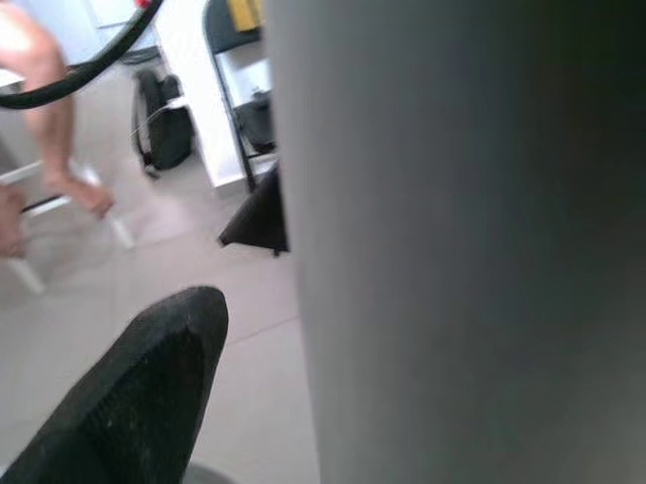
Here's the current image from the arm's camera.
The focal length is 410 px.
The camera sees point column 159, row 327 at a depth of 0.075 meters.
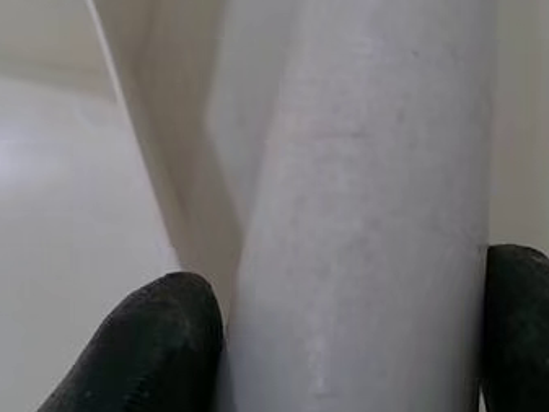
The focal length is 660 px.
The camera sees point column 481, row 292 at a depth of 0.085 meters.
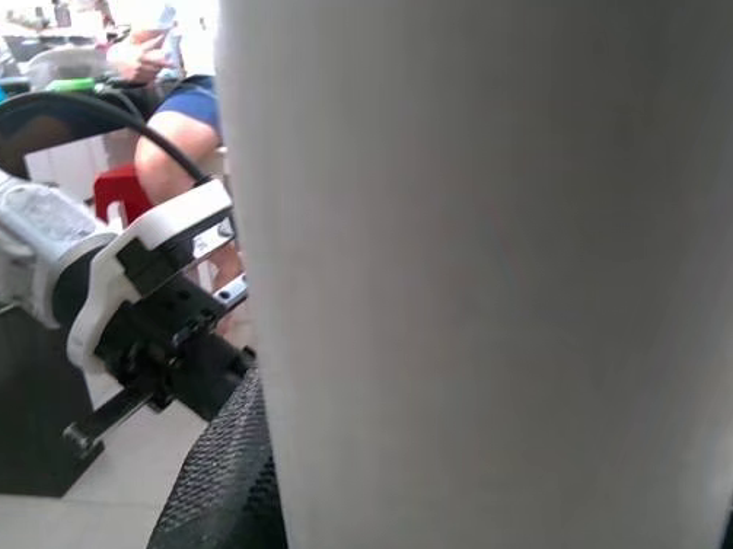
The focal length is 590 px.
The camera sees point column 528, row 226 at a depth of 0.044 meters.
